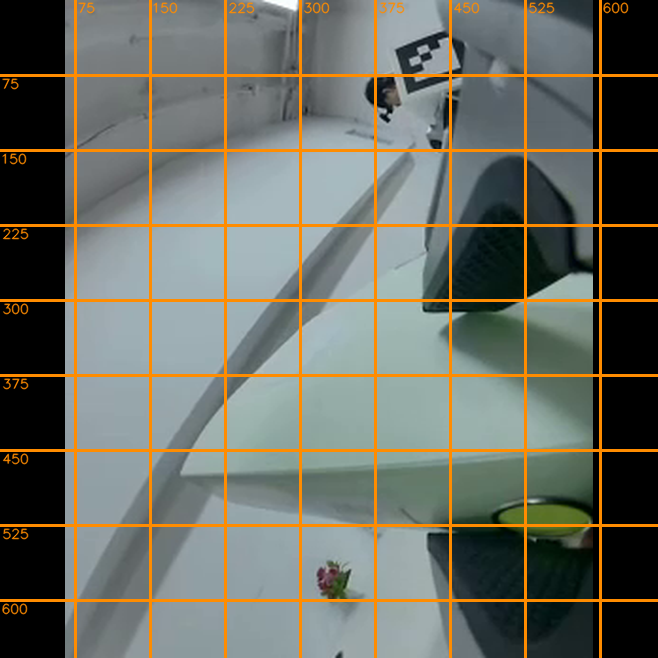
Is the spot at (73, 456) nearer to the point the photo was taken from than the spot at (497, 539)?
no

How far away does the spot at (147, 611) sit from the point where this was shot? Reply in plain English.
Seen from the camera, the spot at (147, 611) lies at a depth of 0.481 m.

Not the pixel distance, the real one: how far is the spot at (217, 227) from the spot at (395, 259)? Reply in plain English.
The spot at (217, 227) and the spot at (395, 259) sit about 1.110 m from each other.

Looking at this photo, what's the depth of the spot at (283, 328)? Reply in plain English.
From the look of it, the spot at (283, 328) is 1.367 m from the camera.

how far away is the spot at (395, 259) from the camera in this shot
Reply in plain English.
The estimated depth of the spot at (395, 259) from the camera is 1.939 m.

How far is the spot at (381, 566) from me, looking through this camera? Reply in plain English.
The photo places the spot at (381, 566) at a depth of 0.668 m.

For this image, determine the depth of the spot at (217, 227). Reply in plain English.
The spot at (217, 227) has a depth from the camera of 1.583 m.

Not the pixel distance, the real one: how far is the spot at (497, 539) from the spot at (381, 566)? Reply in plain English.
Measured in 3D, the distance from the spot at (497, 539) to the spot at (381, 566) is 0.889 m.

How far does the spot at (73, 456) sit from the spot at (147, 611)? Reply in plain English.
The direct distance between the spot at (147, 611) and the spot at (73, 456) works out to 0.569 m.

